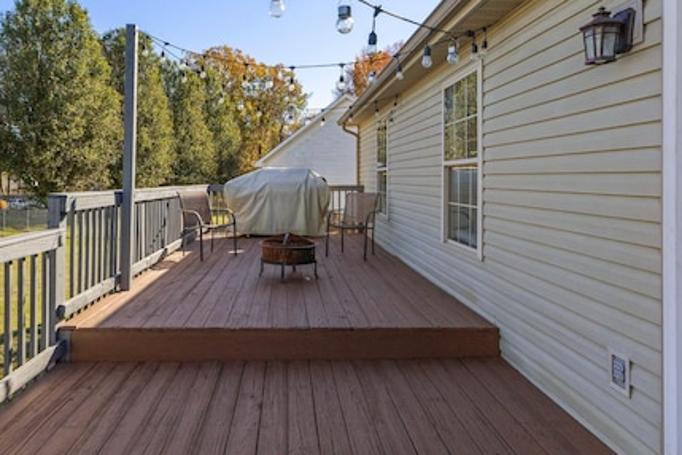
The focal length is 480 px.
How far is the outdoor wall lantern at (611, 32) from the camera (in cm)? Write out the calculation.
Opposite edges: (604, 7), (604, 64)
Real size: about 24.9 cm
Size in the image = 64 - 7 = 57 px
Depth = focal length * real size / size in the image = 480 * 24.9 / 57 = 209.7 cm
